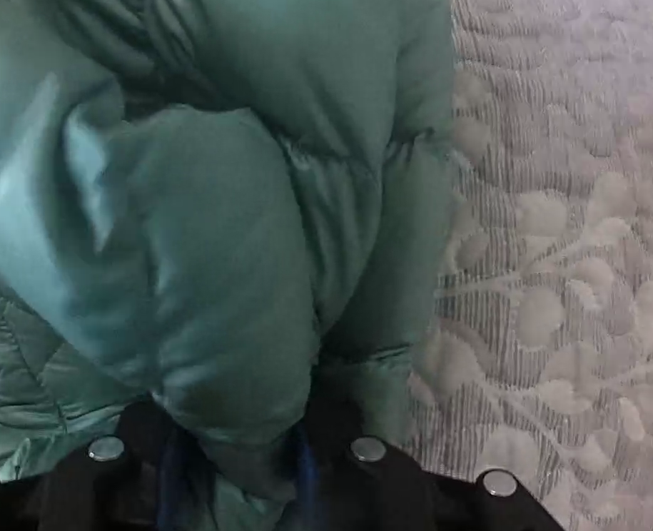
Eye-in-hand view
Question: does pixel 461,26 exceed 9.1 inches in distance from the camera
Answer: No

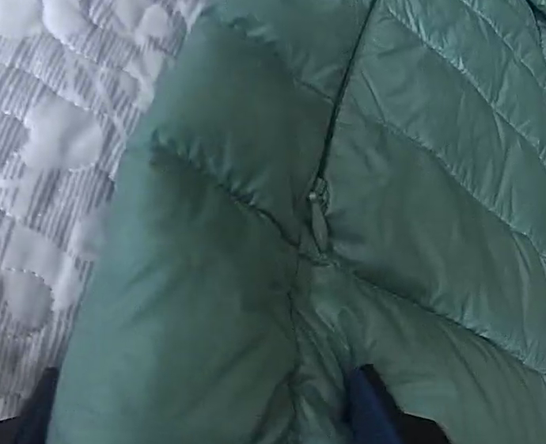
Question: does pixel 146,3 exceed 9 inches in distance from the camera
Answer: No

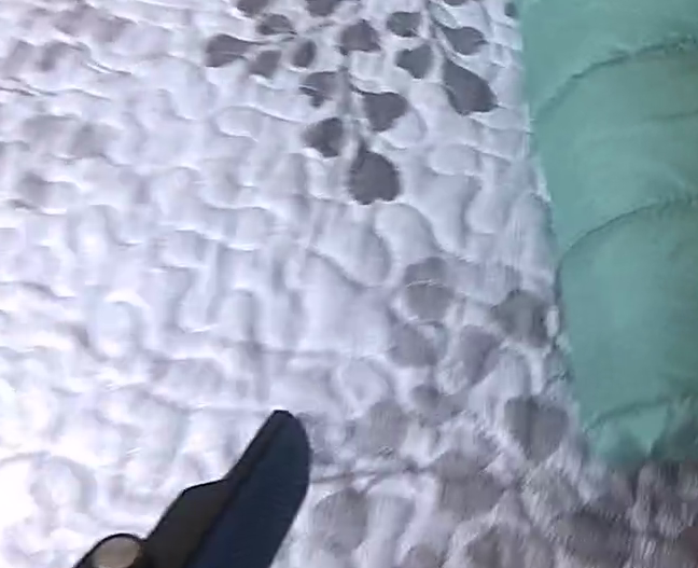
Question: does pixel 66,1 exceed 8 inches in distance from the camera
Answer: Yes

